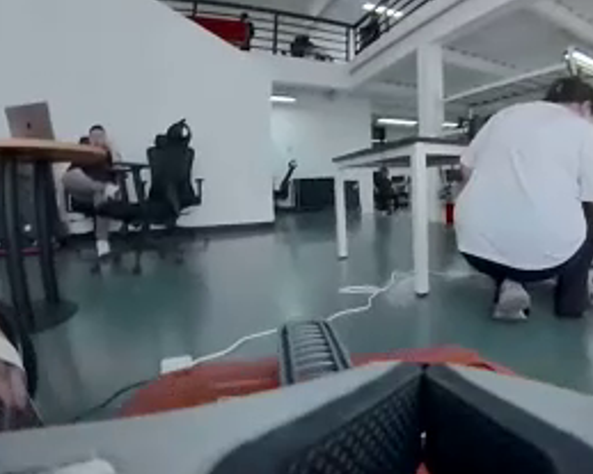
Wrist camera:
The actual distance between point (264, 111) and the person at (543, 204) is close to 3.80 m.
Looking at point (156, 285) and the person at (543, 204), the camera sits closer to the person at (543, 204).
The distance from the camera to point (264, 111) is 4.28 m.
Of point (399, 243) and point (392, 328), the one sitting further away is point (399, 243).
The segment joining point (159, 138) and point (392, 328) has a length of 3.53 m.
From the viewpoint of this photo, point (525, 8) is 2.49 m away.
Comparing point (159, 138) and point (159, 298), the more distant object is point (159, 138).
From point (156, 285) to point (525, 8) it is 4.01 m.
